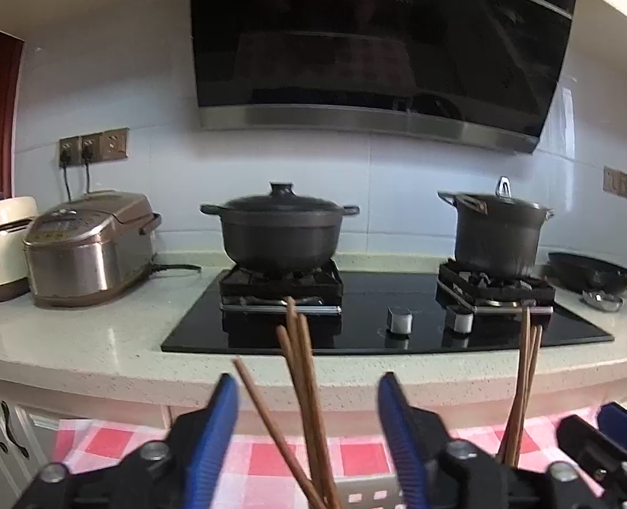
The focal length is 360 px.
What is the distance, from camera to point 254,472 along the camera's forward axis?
0.357 metres

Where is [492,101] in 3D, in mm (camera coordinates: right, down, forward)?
(449, -401, 771)

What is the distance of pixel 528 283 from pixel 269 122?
689mm

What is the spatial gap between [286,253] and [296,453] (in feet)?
1.078

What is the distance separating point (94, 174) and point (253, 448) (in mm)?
909

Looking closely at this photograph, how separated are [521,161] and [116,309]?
45.19 inches

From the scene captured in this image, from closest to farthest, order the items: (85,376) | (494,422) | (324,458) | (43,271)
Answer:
(324,458)
(85,376)
(494,422)
(43,271)

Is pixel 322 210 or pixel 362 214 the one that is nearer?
pixel 322 210

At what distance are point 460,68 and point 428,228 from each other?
1.499ft

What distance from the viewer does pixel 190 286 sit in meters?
0.762

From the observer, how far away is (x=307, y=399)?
183 mm

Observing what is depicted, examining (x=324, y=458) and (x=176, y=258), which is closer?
(x=324, y=458)

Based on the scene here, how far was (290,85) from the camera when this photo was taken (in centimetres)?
76.2

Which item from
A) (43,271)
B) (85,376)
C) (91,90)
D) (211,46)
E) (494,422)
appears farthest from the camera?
(91,90)

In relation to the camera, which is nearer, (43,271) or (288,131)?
(43,271)

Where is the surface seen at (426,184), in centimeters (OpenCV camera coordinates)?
(31.5, -20.2, 95.9)

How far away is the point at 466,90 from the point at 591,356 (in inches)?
25.83

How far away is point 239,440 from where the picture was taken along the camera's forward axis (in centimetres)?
41.1

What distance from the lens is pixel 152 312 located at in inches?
23.64

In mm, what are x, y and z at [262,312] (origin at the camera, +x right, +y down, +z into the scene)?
(-87, 97, 599)

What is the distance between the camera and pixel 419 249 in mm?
994

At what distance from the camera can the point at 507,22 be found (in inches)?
24.46

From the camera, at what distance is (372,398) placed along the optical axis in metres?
0.395
